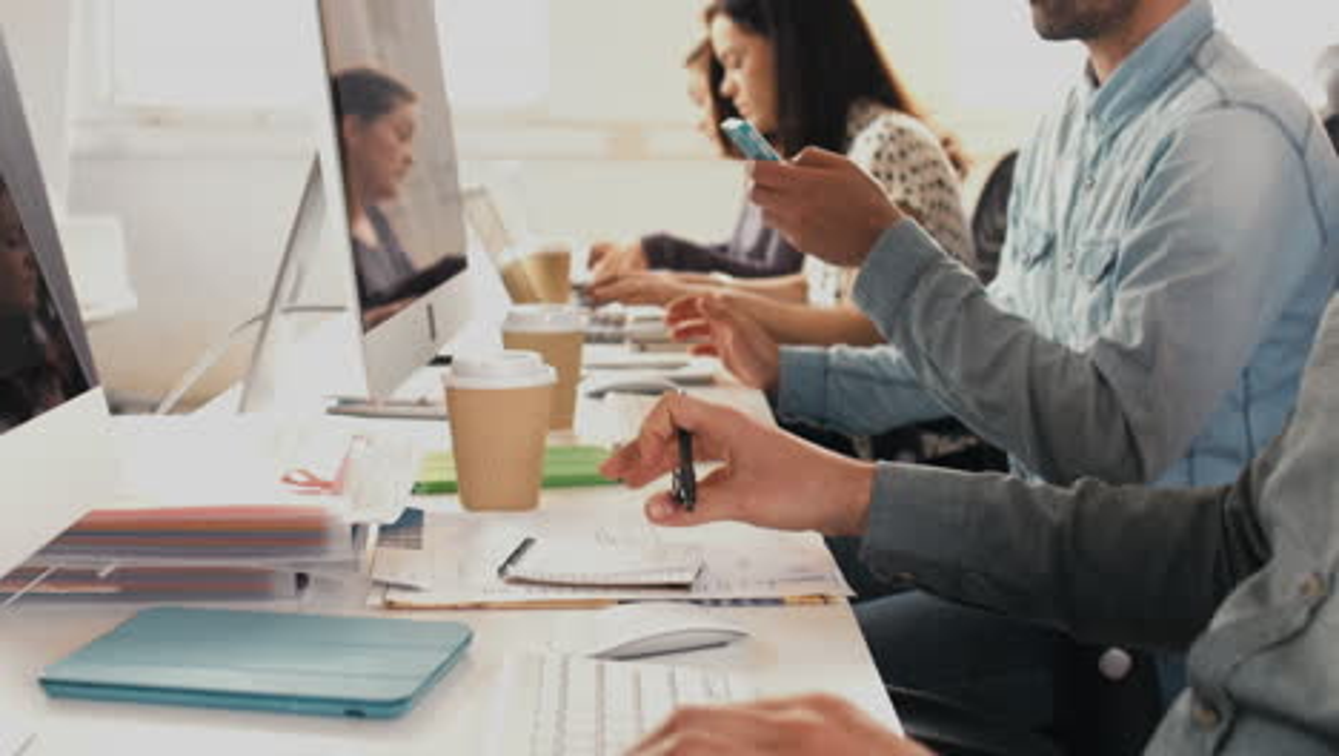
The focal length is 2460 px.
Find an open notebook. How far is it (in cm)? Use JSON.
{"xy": [602, 565], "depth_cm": 156.2}
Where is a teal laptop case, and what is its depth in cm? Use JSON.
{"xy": [264, 660], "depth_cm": 135.5}
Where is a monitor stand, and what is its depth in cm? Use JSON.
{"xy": [284, 307], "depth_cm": 207.5}
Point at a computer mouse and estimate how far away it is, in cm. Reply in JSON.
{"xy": [659, 631], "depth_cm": 141.2}
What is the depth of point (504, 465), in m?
1.74
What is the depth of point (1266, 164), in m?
1.89
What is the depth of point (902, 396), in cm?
249.3
